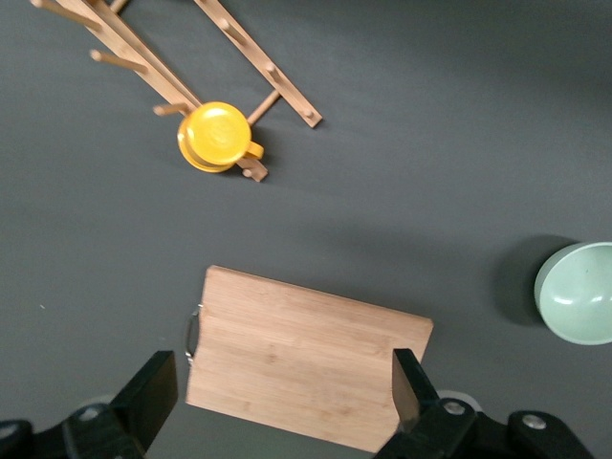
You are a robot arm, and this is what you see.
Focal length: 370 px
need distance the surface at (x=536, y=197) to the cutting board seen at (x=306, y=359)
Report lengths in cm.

39.1

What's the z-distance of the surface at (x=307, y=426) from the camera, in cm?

58.4

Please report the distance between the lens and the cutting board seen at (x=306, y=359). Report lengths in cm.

55.4

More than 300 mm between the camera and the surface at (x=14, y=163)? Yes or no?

yes

